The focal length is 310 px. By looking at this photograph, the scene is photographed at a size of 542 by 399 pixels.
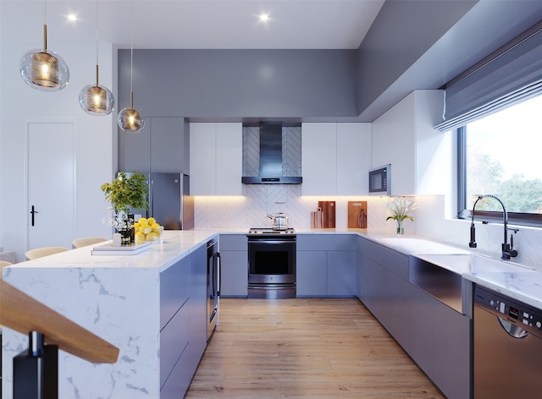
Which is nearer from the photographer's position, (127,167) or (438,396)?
(438,396)

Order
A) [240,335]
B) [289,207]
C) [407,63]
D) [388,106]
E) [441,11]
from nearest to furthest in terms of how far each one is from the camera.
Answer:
[441,11], [407,63], [240,335], [388,106], [289,207]

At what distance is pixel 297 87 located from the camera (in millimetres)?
4090

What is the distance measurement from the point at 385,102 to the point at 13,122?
4.77 meters

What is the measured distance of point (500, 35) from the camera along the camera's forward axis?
203 cm

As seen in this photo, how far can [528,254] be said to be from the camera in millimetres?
1955

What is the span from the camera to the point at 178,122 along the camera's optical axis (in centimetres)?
408

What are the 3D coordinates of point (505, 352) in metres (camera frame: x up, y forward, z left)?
(-0.70, 1.39, -1.07)

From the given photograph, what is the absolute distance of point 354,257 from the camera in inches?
158

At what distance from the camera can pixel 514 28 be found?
6.35ft

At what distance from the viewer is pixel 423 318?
220 centimetres

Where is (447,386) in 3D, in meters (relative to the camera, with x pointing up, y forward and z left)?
(-1.15, 1.88, -1.09)

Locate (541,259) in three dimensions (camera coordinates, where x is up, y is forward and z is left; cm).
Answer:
(-37, 186, -165)

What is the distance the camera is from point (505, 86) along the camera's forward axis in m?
2.12

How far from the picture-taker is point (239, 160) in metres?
4.30

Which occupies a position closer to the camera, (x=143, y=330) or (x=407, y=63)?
(x=143, y=330)

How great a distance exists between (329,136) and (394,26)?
1.74 meters

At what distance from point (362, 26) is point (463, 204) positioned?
226cm

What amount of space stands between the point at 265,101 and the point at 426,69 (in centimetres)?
207

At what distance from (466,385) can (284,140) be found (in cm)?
344

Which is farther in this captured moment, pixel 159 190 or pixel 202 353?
pixel 159 190

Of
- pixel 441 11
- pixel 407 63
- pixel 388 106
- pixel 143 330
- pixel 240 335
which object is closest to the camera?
pixel 143 330

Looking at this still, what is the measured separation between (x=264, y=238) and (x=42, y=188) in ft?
9.93
